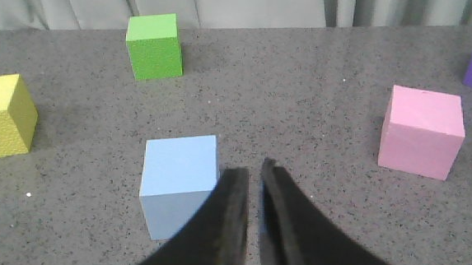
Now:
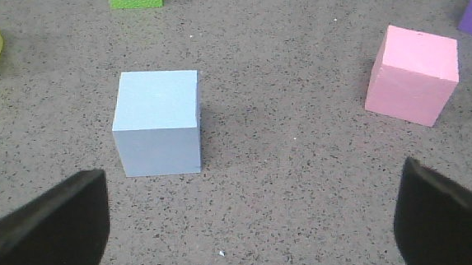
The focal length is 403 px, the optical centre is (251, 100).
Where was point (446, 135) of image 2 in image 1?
[460, 188]
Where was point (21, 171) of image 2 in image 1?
[53, 237]
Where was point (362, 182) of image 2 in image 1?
[380, 238]
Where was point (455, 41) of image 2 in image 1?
[458, 98]
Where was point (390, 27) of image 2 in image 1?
[395, 87]
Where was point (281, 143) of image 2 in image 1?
hidden
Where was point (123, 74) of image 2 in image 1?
[148, 142]
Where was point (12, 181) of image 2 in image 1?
[45, 247]
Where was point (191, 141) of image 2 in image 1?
hidden
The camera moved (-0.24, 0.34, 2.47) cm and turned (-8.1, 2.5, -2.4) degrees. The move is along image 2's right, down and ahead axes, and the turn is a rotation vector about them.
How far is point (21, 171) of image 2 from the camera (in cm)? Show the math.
Same point in image 1: (53, 237)
Lens distortion: small
With the camera's turn undone = (53, 237) rotated by (8.1, -2.5, 2.4) degrees = (34, 170)
Shift in x = 34 − 21 = 13 px
Pixels from centre = 34 − 251 = -217 px
Depth = (focal length × move right − pixels from centre × move ahead) / shift = (403 × (-0.24) − (-217) × 2.47) / 13 = (-96.72 − (-535.99)) / 13 = 439.27 / 13 = 33.8 cm
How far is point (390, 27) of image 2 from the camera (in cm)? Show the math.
Same point in image 1: (395, 87)
Lens distortion: small
With the camera's turn undone = (395, 87) rotated by (8.1, -2.5, 2.4) degrees = (379, 36)
Shift in x = 379 − 390 = -11 px
Pixels from centre = 379 − 251 = 128 px
Depth = (focal length × move right − pixels from centre × move ahead) / shift = (403 × (-0.24) − 128 × 2.47) / (-11) = (-96.72 − 316.16) / (-11) = -412.88 / (-11) = 37.5 cm
